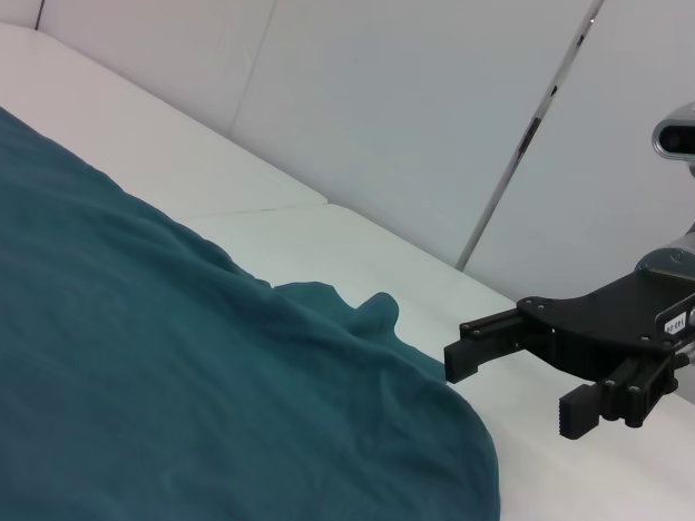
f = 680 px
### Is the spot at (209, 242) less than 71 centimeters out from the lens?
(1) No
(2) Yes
2

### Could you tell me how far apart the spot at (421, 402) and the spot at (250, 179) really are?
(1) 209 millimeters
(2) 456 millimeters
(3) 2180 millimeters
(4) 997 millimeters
2

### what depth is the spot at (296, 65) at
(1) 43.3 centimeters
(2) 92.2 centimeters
2

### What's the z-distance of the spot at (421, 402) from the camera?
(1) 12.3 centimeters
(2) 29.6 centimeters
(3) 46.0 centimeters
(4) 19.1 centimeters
3

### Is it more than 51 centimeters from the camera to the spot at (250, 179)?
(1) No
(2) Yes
2

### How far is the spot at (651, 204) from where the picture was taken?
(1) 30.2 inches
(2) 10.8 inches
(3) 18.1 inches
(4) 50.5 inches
1

